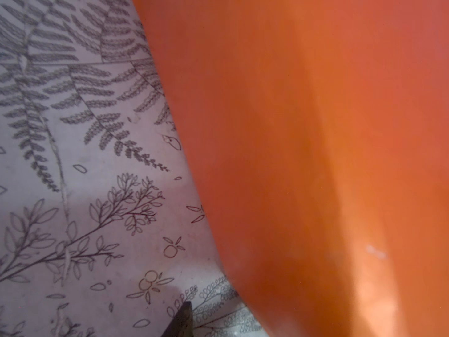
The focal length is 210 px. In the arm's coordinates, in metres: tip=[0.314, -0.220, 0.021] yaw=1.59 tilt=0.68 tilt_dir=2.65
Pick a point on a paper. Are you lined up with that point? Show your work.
Paper: at (83, 249)
Going straight down, the gripper lands at: (224, 303)
Offset right in the picture ≈ -0.061 m
Offset up in the picture ≈ 0.028 m
Picture right, in the arm's axes = (cos(yaw), sin(yaw)) = (cos(1.59), sin(1.59)) = (-0.019, 1.000)
Picture up, in the arm's axes = (-sin(yaw), cos(yaw)) = (-1.000, -0.019)
Move = offset right × picture right + offset up × picture up = -0.061 × (-0.019, 1.000) + 0.028 × (-1.000, -0.019) = (-0.027, -0.062) m
Goal = tip + move = (0.314, -0.220) + (-0.027, -0.062) = (0.287, -0.282) m
Length of the move = √((-0.027)² + (-0.062)²) = 0.068 m
Lined up (within 0.02 m)? 0.068 ≥ 0.02, so no
